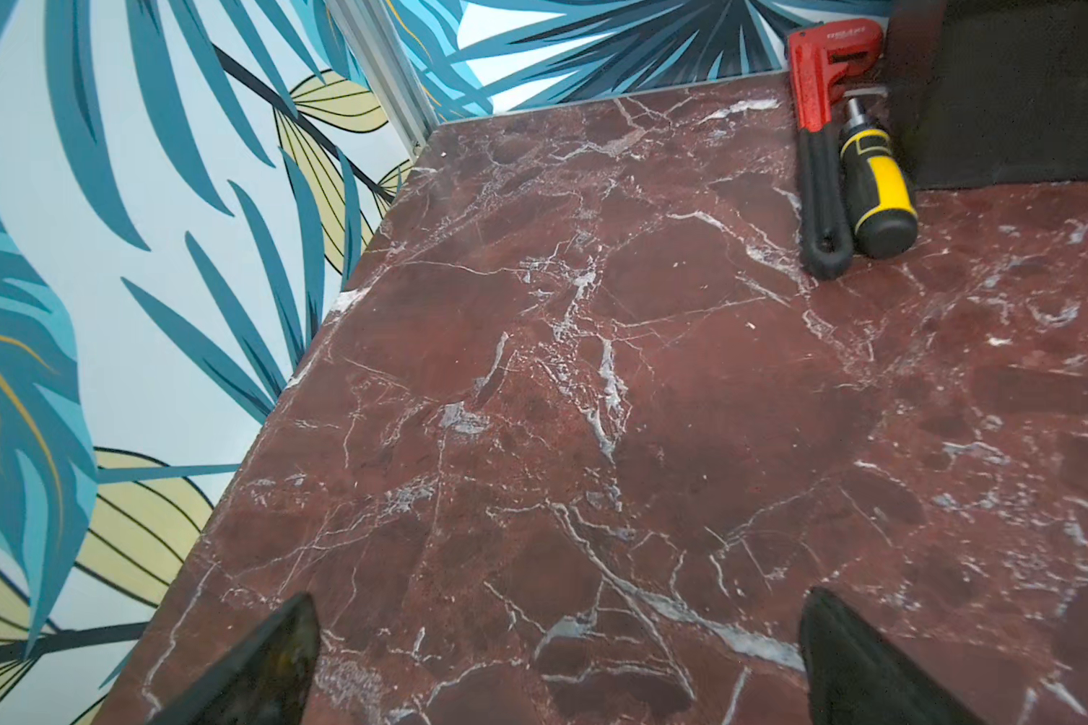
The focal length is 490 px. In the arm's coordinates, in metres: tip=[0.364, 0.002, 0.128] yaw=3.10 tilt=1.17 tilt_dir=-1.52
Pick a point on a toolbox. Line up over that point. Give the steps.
Toolbox: at (1066, 61)
Going straight down, the gripper lands at: (623, 683)
Gap right in the image ≈ 0.213 m
Gap up in the image ≈ 0.192 m
Image right, in the arm's axes = (cos(yaw), sin(yaw)) = (cos(3.10), sin(3.10)) = (-0.999, 0.042)
Image up, in the arm's axes = (-sin(yaw), cos(yaw)) = (-0.042, -0.999)
Move = gap right × image right + gap up × image up = 0.213 × (-0.999, 0.042) + 0.192 × (-0.042, -0.999) = (-0.221, -0.183) m
Target = tip + move = (0.364, 0.002) + (-0.221, -0.183) = (0.143, -0.181) m
Length of the move = √((-0.221)² + (-0.183)²) = 0.287 m
Lined up before moving (within 0.02 m)? 0.287 ≥ 0.02, so no
